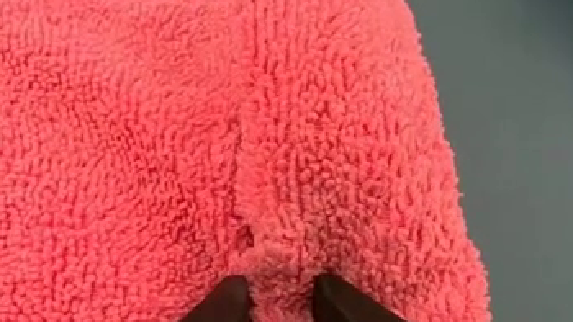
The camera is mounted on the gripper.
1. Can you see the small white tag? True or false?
false
2. Find the towel. Give the pixel, then the depth in mm.
column 275, row 245, 105 millimeters
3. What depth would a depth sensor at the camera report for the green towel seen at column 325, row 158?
The camera can't see the green towel from here.
4. Camera-to-point column 97, row 44 range?
145 millimeters
5. If I drew a straight line from point column 362, row 283 to point column 449, row 319, how long would it be?
17 millimeters
